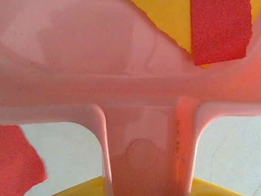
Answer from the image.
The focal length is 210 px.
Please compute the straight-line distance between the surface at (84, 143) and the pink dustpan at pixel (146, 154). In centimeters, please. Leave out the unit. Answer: 10.6
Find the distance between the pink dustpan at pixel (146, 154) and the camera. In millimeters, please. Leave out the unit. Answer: 63
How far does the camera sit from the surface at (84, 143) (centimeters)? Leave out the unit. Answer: 16.0
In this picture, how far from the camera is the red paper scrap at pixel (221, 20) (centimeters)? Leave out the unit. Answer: 8.1
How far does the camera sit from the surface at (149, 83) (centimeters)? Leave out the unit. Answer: 8.0
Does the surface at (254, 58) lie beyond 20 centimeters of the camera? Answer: No
